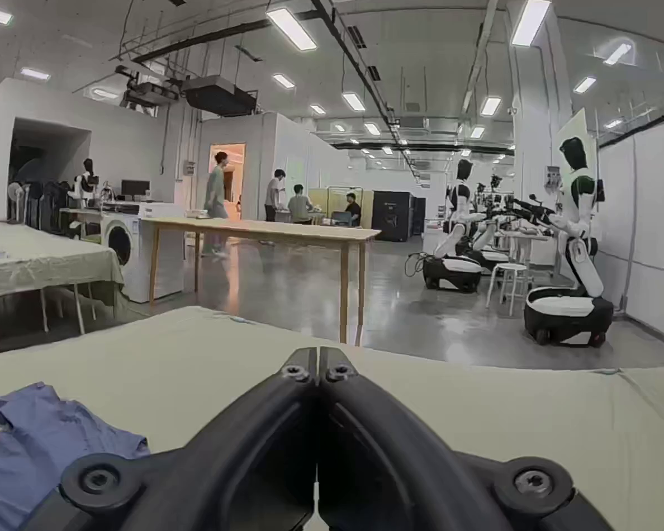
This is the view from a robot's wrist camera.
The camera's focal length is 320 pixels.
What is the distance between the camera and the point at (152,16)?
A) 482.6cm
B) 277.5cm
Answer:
A
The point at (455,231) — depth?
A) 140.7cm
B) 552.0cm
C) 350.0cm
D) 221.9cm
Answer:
C
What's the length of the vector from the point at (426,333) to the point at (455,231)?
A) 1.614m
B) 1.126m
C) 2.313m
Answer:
A
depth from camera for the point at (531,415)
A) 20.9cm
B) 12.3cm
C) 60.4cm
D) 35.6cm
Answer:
C
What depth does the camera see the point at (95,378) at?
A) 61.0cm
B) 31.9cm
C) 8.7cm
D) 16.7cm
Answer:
A
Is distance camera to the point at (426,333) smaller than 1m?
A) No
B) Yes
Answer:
A
